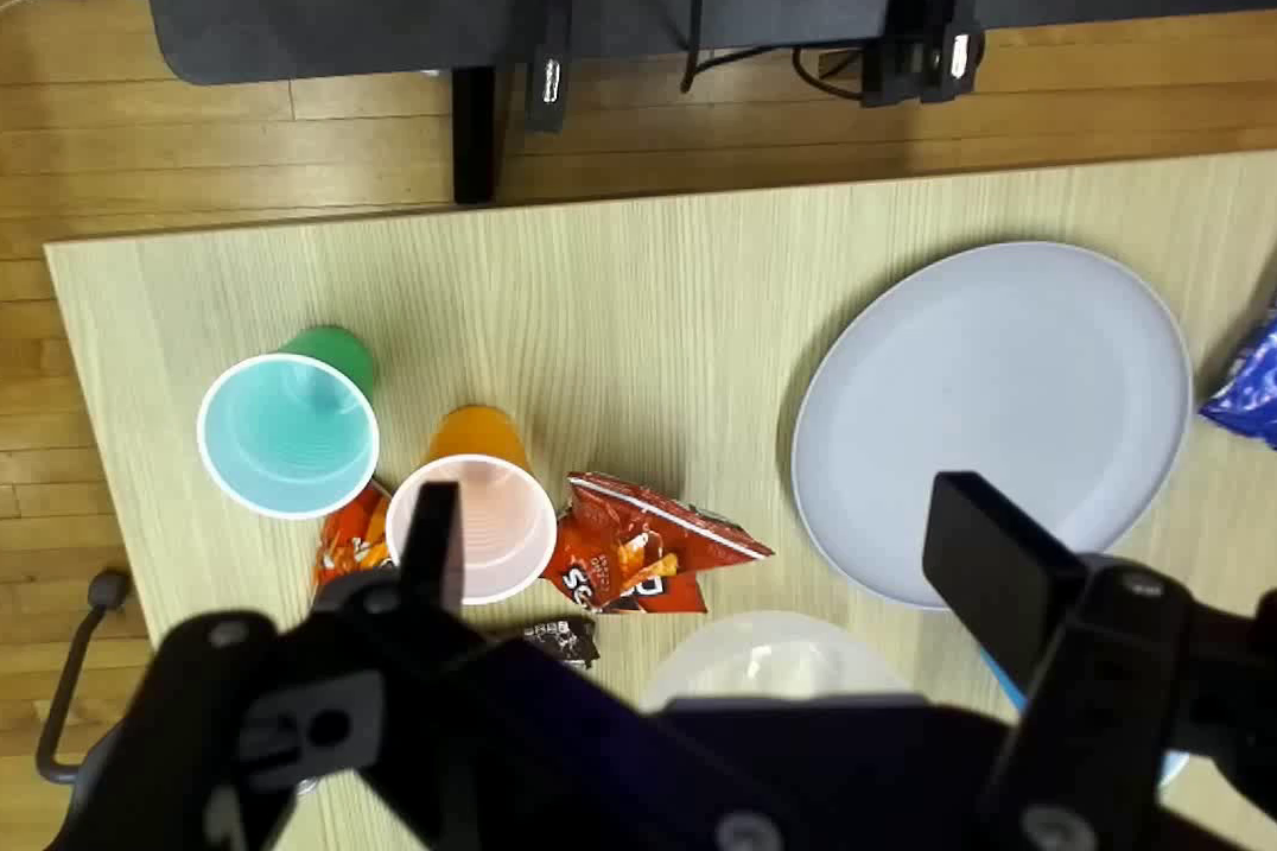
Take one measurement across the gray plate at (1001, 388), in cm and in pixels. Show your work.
Real size ≈ 26.6 cm
Edge pixels: (790, 486), (1182, 348)
Apparent size = sqrt((1182 - 790)^2 + (486 - 348)^2) = 416 px
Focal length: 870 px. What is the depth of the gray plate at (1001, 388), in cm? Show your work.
Distance from the camera = focal length * real size / apparent size = 870 * 26.6 / 416 = 55.6 cm
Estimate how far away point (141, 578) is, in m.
0.62
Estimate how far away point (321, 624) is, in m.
0.12
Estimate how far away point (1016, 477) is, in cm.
60.1
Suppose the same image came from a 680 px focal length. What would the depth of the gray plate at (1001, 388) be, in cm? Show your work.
Distance from the camera = focal length * real size / apparent size = 680 * 26.6 / 416 = 43.5 cm
